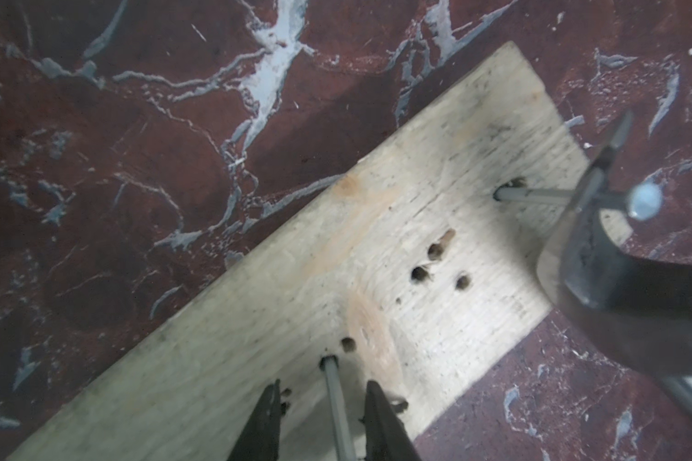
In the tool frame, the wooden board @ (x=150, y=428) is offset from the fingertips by 5.2 centimeters left, 0.6 centimeters down and 0.6 centimeters back.
